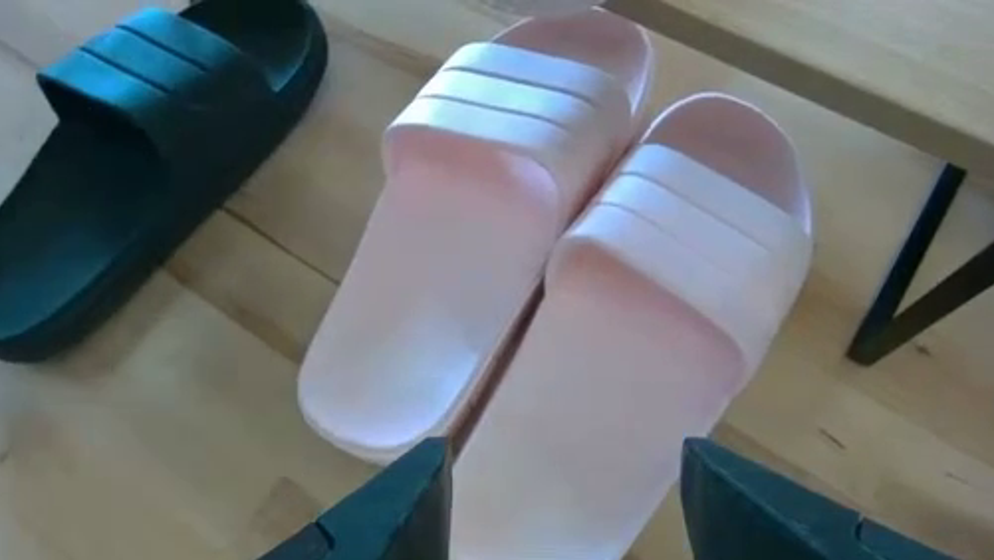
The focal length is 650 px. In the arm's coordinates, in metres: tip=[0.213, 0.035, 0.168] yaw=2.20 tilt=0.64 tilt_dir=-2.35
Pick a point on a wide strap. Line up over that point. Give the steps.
Wide strap: pixel (159, 72)
Spot straight below the gripper: (595, 508)
Gap right in the image ≈ -0.198 m
Gap up in the image ≈ 0.199 m
Image right, in the arm's axes = (cos(yaw), sin(yaw)) = (cos(2.20), sin(2.20)) = (-0.589, 0.808)
Image up, in the arm's axes = (-sin(yaw), cos(yaw)) = (-0.808, -0.589)
Move = gap right · image right + gap up · image up = -0.198 · (-0.589, 0.808) + 0.199 · (-0.808, -0.589) = (-0.044, -0.277) m
Goal = tip + move = (0.213, 0.035) + (-0.044, -0.277) = (0.169, -0.242) m
Length of the move = √((-0.044)² + (-0.277)²) = 0.280 m
Lined up to begin with (within 0.02 m)? 0.280 ≥ 0.02, so no
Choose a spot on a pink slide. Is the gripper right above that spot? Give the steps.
Pink slide: pixel (679, 261)
Spot straight below the gripper: (595, 508)
Gap right in the image ≈ 0.035 m
Gap up in the image ≈ 0.091 m
Image right, in the arm's axes = (cos(yaw), sin(yaw)) = (cos(2.20), sin(2.20)) = (-0.589, 0.808)
Image up, in the arm's axes = (-sin(yaw), cos(yaw)) = (-0.808, -0.589)
Move = gap right · image right + gap up · image up = 0.035 · (-0.589, 0.808) + 0.091 · (-0.808, -0.589) = (-0.094, -0.025) m
Goal = tip + move = (0.213, 0.035) + (-0.094, -0.025) = (0.119, 0.010) m
Length of the move = √((-0.094)² + (-0.025)²) = 0.097 m
Lined up (within 0.02 m)? 0.097 ≥ 0.02, so no
